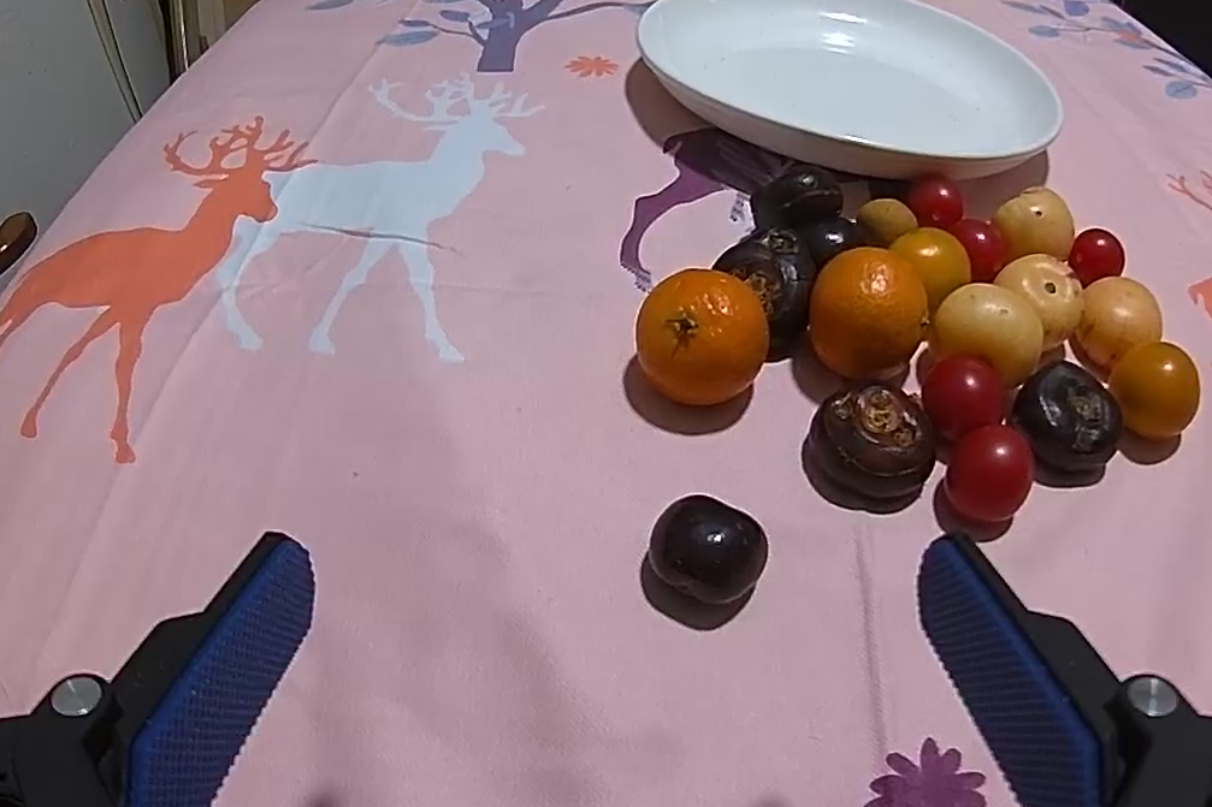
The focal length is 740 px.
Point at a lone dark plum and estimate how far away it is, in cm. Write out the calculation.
Position in the image: (705, 547)
Endpoints: (653, 525), (759, 578)
Apparent span = √((759 − 653)² + (578 − 525)²) = 119 px
Physical span ≈ 3.2 cm
Distance from the camera = focal length × physical span / apparent span = 740 × 3.2 / 119 = 19.9 cm
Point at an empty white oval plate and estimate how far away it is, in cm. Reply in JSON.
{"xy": [849, 75], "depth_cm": 43.2}
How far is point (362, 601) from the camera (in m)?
0.197
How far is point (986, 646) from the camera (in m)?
0.082
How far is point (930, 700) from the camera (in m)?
0.173
